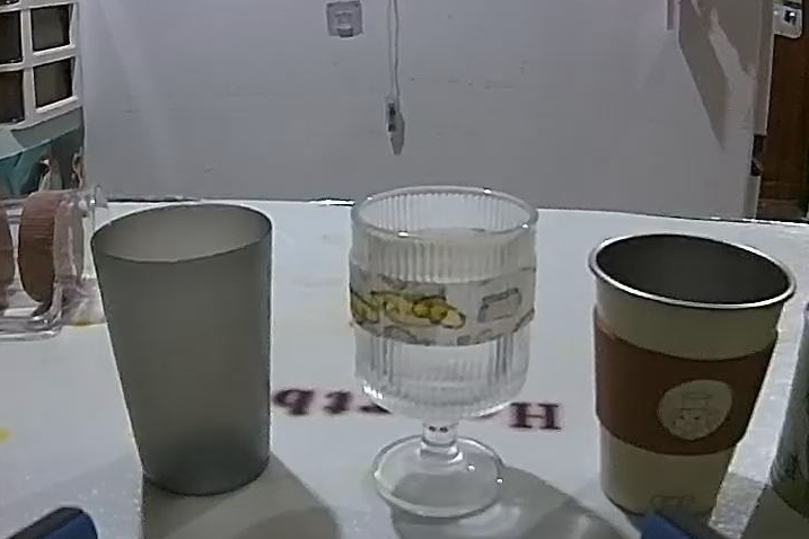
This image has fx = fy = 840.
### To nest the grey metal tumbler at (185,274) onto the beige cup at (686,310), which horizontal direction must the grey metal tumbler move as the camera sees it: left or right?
Right

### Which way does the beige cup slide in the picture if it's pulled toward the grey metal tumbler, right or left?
Left

